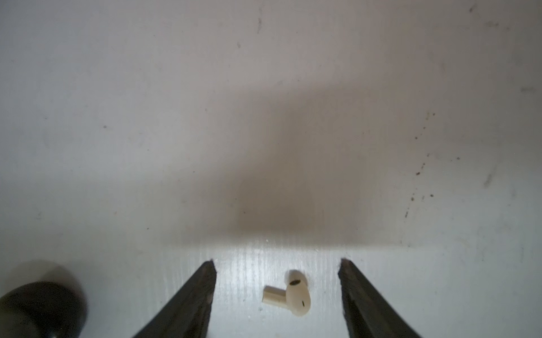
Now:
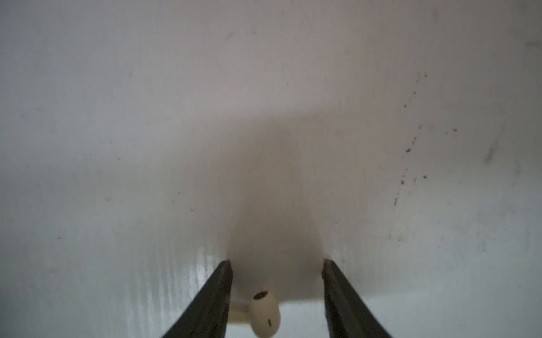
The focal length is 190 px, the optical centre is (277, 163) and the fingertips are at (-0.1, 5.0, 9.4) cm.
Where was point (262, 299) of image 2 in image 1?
[296, 285]
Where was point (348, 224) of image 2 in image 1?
[366, 231]
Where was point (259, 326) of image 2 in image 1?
[294, 306]
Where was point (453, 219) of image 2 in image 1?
[456, 231]
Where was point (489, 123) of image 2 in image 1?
[488, 154]
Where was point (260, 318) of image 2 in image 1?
[296, 299]
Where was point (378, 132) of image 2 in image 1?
[393, 158]
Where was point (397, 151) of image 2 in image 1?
[408, 174]
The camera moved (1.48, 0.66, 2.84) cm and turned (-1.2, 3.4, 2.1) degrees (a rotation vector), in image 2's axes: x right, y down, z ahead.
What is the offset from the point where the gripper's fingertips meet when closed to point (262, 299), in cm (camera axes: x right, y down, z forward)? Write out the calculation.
Same point in image 1: (296, 285)
Lens distortion: small
Without the rotation = (296, 285) rotated by (1.2, -3.4, -2.1) degrees = (289, 278)
Shift in x = 289 − 262 = 27 px
Pixels from centre = 289 − 277 = 12 px
Depth = (focal length × move right − pixels from centre × move ahead) / shift = (190 × 1.48 − 12 × 2.84) / 27 = (281.2 − 34.08) / 27 = 247.12 / 27 = 9.2 cm
Right of the camera ≈ -0.8 cm
Down from the camera ≈ 6.2 cm
From the fingertips = (right, down, depth) − fingertips = (-0.8, 6.2, 9.2) − (-0.1, 5.0, 9.4) = (-0.7, 1.2, -0.2) cm
Between the fingers? yes
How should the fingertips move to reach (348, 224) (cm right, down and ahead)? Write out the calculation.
Same point in image 1: (366, 231)
Lens distortion: small
Without the rotation = (366, 231) rotated by (1.2, -3.4, -2.1) degrees = (354, 222)
Shift in x = 354 − 348 = 6 px, too small to triangulate
Estimated depth ≈ 10.0 cm
Right of the camera ≈ 3.7 cm
Down from the camera ≈ 3.0 cm
From the fingertips = (right, down, depth) − fingertips = (3.7, 3.0, 10.0) − (-0.1, 5.0, 9.4) = (3.8, -2.0, 0.6) cm
Between the fingers? maybe
